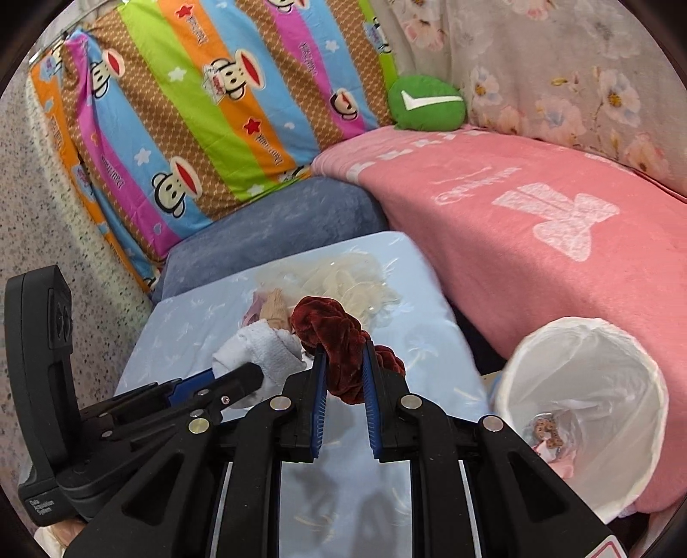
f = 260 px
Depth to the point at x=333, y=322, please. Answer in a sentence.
The distance between the lens and the point at x=333, y=322 is 129 mm.
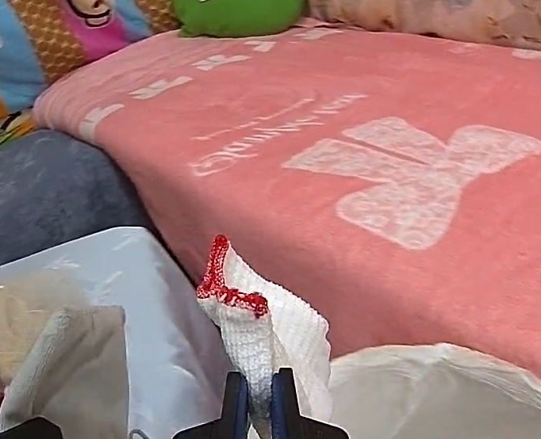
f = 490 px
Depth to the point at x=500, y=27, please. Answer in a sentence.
The distance between the lens and the point at x=500, y=27 is 853 mm.
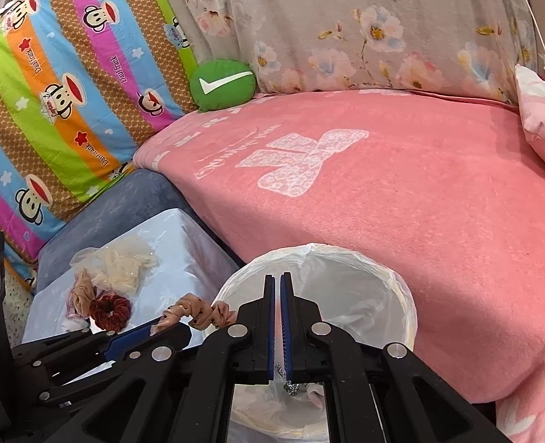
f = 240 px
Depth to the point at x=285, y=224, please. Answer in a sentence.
The distance between the lens and the point at x=285, y=224 is 375 mm.
